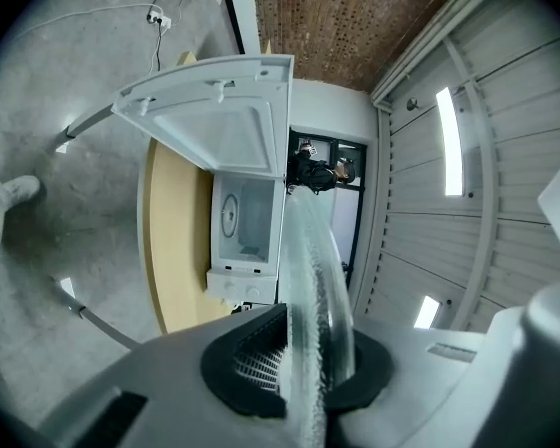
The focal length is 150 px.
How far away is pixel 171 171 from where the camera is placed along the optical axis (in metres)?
0.29

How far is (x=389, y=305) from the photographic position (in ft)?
6.40

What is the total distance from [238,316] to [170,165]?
13.69 inches

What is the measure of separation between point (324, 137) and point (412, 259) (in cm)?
251.7

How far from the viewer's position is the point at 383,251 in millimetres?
2322

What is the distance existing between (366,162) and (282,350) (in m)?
3.29

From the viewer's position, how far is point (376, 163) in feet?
7.59

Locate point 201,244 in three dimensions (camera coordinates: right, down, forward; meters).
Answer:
(-0.254, 0.064, 0.456)

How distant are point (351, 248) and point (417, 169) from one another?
1865 millimetres

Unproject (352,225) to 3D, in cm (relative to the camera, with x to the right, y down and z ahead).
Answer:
(143.9, 1.9, 281.3)

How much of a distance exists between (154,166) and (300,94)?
2986 millimetres

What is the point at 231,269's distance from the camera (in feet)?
1.62

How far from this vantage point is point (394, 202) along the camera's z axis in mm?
2118

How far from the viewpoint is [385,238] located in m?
2.31

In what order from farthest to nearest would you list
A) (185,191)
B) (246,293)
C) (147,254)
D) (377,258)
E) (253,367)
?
(377,258), (246,293), (185,191), (147,254), (253,367)

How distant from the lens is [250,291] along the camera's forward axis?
1.504 ft

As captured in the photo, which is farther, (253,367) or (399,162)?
(399,162)

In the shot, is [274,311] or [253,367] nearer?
[253,367]

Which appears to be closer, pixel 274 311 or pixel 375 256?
pixel 274 311

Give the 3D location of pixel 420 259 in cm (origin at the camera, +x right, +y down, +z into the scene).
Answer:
(186.9, 44.9, 152.2)

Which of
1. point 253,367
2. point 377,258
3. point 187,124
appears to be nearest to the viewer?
point 253,367

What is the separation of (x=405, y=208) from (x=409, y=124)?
1.33 metres

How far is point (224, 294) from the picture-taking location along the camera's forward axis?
464 mm
